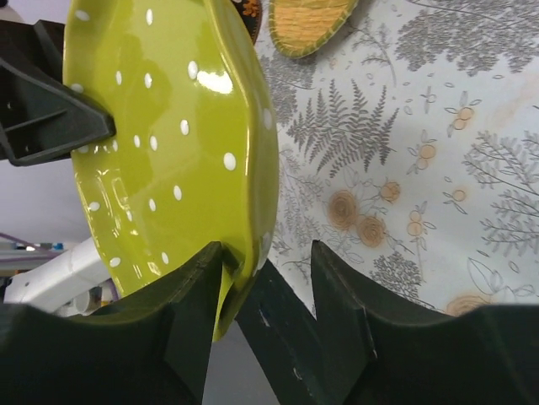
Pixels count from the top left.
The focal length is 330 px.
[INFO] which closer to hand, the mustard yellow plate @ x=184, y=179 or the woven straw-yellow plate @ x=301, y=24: The mustard yellow plate.
